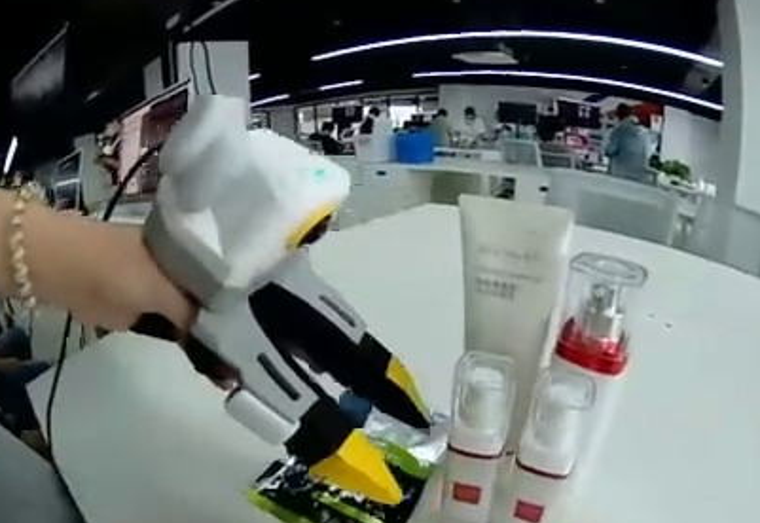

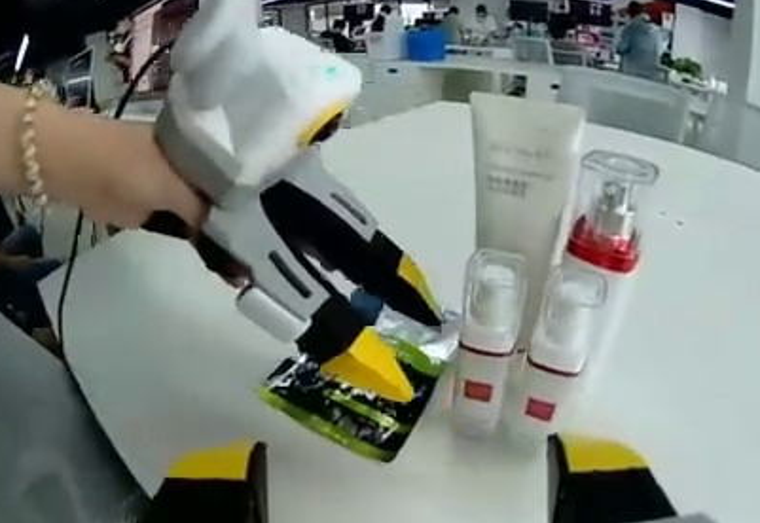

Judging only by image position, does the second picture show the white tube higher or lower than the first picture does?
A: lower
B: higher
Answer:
B
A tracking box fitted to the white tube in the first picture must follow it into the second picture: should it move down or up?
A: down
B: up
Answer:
B
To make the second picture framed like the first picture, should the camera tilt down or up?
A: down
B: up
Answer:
B
